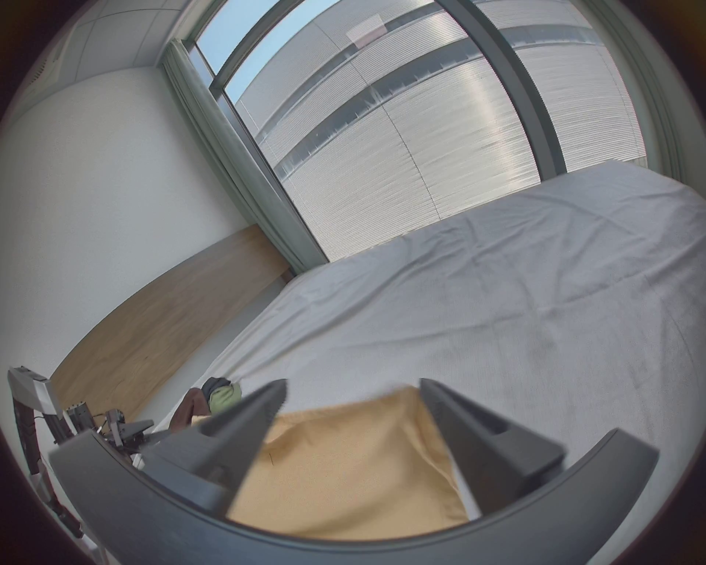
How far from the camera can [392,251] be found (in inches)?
29.23

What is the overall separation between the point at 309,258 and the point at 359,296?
74.8cm

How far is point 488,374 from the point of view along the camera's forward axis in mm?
183

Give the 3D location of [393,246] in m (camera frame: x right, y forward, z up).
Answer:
(0.173, 0.784, 0.153)

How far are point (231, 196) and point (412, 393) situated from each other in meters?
1.486

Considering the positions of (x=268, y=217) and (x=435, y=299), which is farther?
(x=268, y=217)

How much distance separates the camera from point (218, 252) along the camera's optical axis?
0.944 meters

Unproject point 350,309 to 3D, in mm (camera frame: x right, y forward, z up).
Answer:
(-7, 506, -72)

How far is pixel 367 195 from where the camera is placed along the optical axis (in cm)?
97.0

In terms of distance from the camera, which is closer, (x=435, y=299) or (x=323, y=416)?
(x=323, y=416)

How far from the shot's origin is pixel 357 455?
18.0 cm

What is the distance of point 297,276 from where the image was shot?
50.31 inches

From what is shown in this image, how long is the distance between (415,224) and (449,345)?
82.6 cm

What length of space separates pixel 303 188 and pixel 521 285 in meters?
1.170

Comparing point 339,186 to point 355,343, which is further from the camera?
point 339,186

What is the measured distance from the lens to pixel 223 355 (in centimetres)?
72.6

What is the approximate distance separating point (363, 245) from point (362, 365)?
88.5cm

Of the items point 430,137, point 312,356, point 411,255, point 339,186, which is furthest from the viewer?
point 339,186

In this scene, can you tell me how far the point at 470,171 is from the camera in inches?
28.73

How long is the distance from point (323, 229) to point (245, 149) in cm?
71.9

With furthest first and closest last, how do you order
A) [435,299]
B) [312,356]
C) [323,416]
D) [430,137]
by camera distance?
[430,137] → [312,356] → [435,299] → [323,416]

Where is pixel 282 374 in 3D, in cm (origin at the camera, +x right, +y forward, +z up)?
(-16.7, 40.9, -21.7)

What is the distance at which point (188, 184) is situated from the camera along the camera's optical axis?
2.933ft
